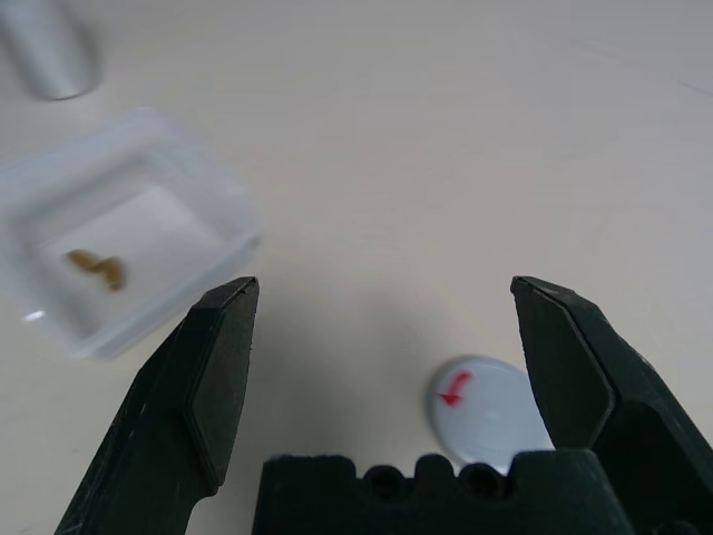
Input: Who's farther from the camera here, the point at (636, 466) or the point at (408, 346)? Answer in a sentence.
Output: The point at (408, 346), it's more distant.
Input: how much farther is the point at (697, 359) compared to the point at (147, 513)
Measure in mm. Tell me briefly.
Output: by 142 mm
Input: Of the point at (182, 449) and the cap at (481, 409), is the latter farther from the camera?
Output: yes
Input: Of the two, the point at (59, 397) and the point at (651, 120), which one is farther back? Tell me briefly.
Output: Looks like the point at (651, 120).
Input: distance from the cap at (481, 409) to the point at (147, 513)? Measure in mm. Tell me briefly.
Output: approx 157 mm
